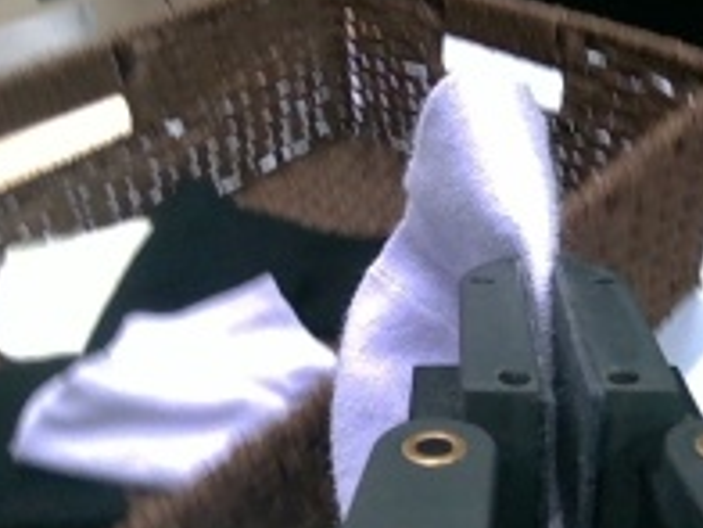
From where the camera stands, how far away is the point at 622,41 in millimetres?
354

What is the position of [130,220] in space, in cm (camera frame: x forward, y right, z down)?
(43.3, -11.5, -2.3)

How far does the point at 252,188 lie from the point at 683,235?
25.2 cm

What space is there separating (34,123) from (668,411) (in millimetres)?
364

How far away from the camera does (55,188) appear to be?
0.400 m

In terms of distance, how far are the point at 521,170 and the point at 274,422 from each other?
9.2cm

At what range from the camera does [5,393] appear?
13.48 inches

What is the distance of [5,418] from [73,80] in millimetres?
159

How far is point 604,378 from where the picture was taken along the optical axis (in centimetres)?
7.7

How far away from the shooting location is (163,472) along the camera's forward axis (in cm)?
30.1

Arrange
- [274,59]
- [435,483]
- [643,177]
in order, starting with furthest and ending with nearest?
[274,59], [643,177], [435,483]

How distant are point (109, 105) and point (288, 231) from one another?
107 millimetres

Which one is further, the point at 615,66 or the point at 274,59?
the point at 274,59

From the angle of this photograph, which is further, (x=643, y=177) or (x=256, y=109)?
(x=256, y=109)

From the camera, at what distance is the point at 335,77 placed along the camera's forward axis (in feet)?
1.638

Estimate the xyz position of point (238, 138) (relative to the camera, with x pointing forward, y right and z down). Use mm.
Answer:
(463, -63, -72)

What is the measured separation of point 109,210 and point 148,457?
164 mm

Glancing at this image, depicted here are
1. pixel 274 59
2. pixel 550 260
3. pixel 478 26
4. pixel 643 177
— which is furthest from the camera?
pixel 274 59

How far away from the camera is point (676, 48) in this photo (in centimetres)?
34.2

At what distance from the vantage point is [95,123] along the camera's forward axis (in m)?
0.403

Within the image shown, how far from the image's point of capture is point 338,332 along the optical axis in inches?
14.53

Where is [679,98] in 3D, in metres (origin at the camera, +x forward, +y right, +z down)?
(0.343, 0.152, -0.076)

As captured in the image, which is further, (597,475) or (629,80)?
(629,80)
